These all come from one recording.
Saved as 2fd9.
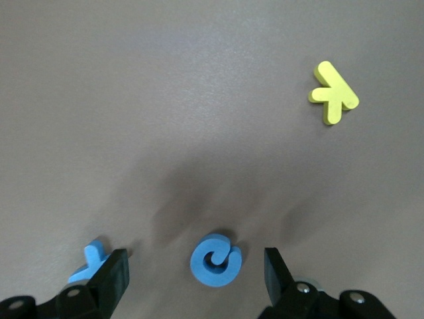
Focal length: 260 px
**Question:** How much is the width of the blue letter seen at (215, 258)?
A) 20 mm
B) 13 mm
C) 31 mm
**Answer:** C

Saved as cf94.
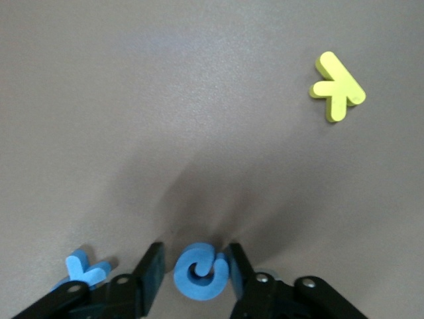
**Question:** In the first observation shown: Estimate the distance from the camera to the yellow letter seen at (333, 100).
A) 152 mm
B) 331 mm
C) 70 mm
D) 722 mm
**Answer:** A

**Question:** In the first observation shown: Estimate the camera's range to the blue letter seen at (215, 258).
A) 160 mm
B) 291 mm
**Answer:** A

